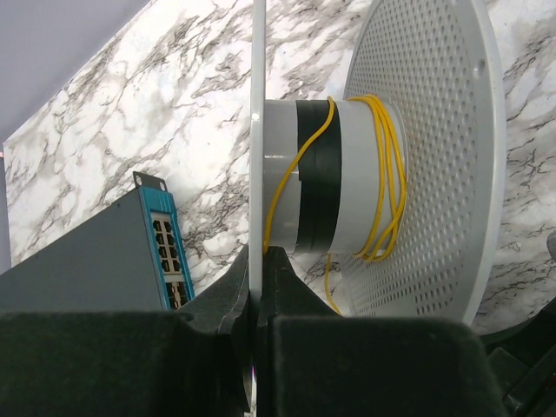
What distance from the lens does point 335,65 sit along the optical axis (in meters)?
0.305

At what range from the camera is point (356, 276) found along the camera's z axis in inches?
8.05

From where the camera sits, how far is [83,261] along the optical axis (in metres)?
0.366

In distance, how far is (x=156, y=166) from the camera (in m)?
0.396

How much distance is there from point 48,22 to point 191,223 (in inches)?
13.44

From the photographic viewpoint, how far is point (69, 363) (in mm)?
32

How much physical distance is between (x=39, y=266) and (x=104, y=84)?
0.254 metres

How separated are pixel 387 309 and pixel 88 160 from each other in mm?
450

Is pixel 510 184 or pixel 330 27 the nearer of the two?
pixel 510 184

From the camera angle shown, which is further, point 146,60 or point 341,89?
point 146,60

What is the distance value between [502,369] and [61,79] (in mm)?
633

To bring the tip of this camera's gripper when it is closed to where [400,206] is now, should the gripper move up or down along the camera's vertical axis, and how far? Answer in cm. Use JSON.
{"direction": "up", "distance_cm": 2.1}

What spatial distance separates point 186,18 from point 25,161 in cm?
35.9

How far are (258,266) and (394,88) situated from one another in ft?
0.357

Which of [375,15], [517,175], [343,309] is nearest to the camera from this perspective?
[375,15]

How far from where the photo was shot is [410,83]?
138mm

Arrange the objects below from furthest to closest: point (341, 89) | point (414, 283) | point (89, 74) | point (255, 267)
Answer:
point (89, 74) → point (341, 89) → point (414, 283) → point (255, 267)

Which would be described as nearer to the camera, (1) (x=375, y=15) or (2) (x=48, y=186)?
(1) (x=375, y=15)

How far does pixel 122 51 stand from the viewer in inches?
18.04

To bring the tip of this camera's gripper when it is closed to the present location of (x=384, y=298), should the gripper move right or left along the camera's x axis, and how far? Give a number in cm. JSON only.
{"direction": "right", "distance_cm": 5.7}

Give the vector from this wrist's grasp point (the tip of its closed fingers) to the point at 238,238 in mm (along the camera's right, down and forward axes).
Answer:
(-34, 6, 180)

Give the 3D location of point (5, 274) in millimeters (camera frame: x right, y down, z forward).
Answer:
(-356, 80, 436)

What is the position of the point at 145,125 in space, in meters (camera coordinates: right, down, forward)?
(-0.165, -0.107, 0.415)

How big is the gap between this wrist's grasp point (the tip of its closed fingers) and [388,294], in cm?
6.1

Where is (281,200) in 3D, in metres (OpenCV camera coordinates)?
(0.001, -0.005, 0.145)

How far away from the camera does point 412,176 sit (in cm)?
13.6

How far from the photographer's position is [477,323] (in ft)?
0.755
